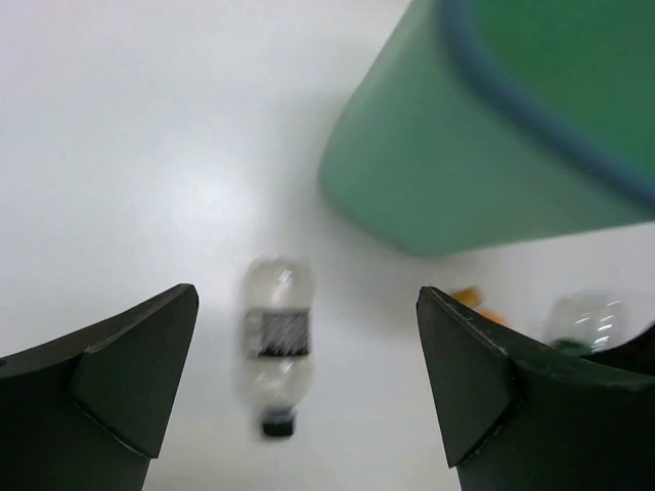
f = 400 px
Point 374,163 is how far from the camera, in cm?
Point 374,163 sits about 31.1 centimeters away.
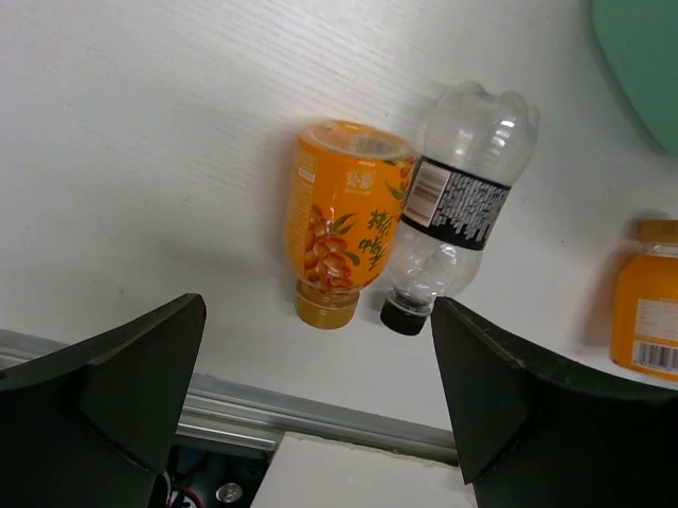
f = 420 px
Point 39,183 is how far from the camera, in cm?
Point 39,183 sits about 22.9 centimeters away.
